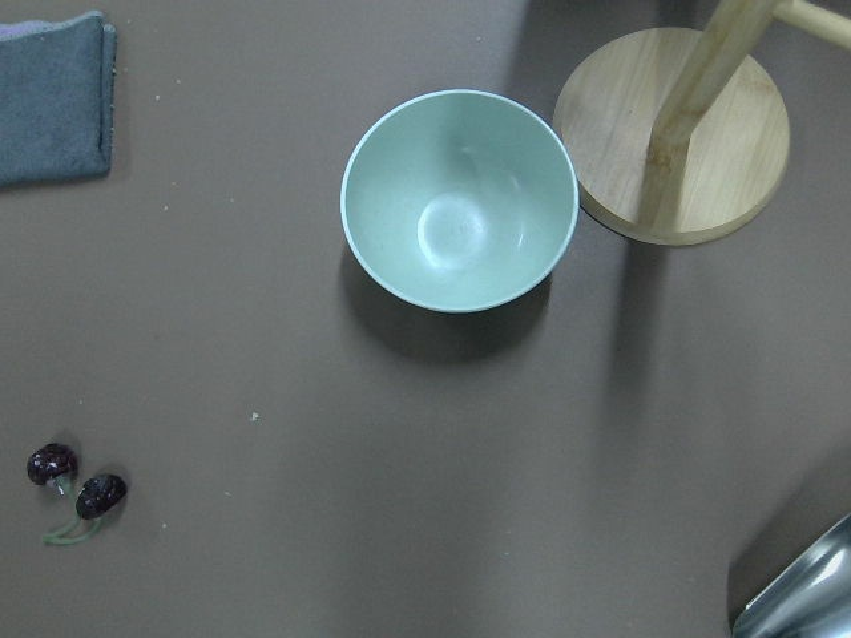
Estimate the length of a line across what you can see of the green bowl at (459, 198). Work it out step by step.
Real size ≈ 13.3 cm
Opposite edges: (341, 200), (577, 200)
Size in pixels = 577 − 341 = 236 px
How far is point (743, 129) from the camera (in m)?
0.387
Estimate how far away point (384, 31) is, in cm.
43.5
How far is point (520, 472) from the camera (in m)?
0.366
